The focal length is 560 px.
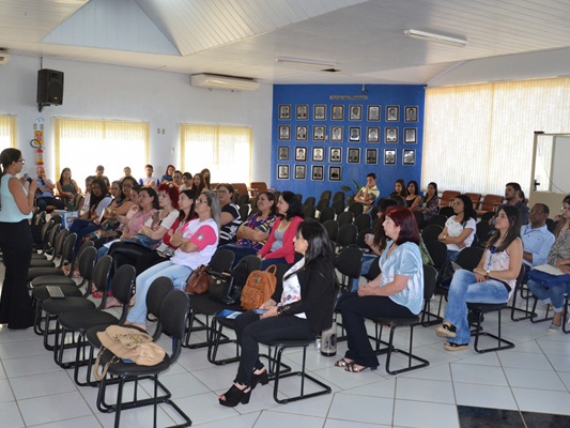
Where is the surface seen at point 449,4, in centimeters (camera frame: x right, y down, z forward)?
(198, -252, 683)

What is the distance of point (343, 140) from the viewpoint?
53.1 feet

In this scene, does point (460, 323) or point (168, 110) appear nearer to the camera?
point (460, 323)

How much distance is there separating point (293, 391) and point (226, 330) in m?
1.59

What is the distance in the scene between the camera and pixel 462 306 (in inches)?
205

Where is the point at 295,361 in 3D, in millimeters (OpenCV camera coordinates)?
(91, 1271, 4860)

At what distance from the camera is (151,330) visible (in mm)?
5450

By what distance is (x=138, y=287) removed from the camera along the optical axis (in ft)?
17.1

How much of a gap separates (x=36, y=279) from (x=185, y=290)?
5.03 ft

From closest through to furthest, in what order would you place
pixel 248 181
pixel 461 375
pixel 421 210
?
1. pixel 461 375
2. pixel 421 210
3. pixel 248 181

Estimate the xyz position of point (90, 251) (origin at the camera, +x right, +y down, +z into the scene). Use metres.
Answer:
(-1.80, 0.35, 5.15)

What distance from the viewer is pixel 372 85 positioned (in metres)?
15.8

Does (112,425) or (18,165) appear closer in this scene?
(112,425)

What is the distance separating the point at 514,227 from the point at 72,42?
884cm

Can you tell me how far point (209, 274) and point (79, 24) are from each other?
7.60 meters

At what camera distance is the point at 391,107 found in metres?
15.8

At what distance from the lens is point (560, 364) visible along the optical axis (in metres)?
5.02

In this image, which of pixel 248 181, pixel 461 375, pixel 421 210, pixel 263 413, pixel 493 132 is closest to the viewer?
pixel 263 413

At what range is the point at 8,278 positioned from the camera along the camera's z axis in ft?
17.2

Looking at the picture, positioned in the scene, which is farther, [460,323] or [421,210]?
[421,210]

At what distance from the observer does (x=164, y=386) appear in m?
4.09

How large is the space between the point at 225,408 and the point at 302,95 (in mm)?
13309

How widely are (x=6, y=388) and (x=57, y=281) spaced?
1.40m
